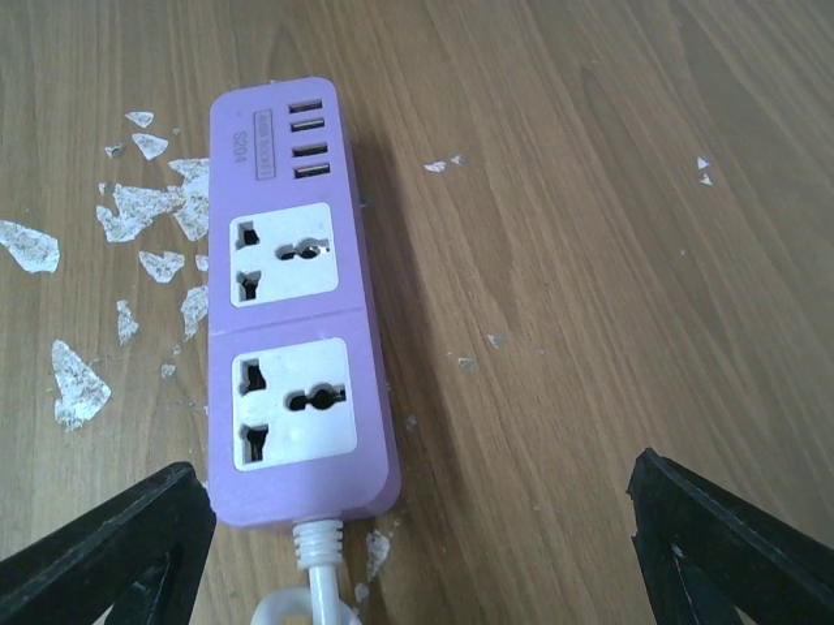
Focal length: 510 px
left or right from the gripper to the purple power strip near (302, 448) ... Left
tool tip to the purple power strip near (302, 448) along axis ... 0.036m
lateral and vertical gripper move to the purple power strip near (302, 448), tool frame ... Left: 0.032m, down: 0.021m
